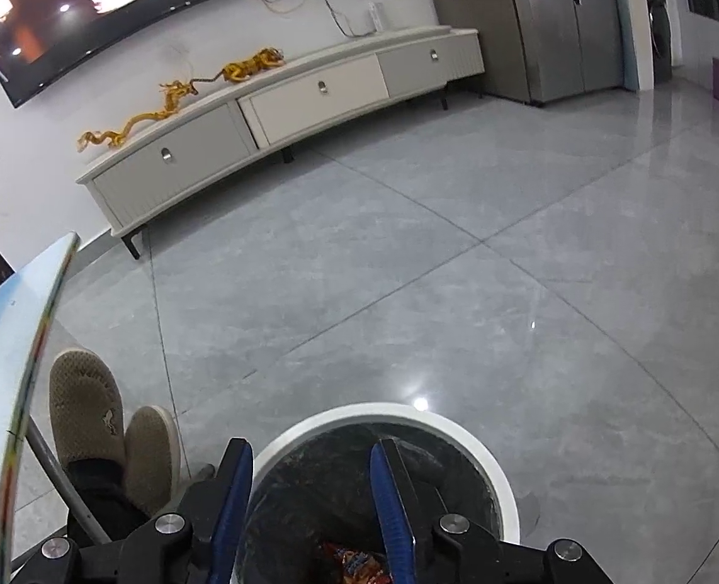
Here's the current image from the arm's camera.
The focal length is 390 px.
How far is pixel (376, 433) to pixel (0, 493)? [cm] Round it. 31cm
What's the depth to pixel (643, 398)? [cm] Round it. 51cm
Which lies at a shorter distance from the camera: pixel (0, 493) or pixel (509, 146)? pixel (0, 493)
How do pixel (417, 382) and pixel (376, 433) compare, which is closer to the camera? pixel (376, 433)
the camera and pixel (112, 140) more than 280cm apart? no
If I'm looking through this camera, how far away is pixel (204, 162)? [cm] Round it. 130cm
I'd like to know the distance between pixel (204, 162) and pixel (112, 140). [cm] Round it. 39cm
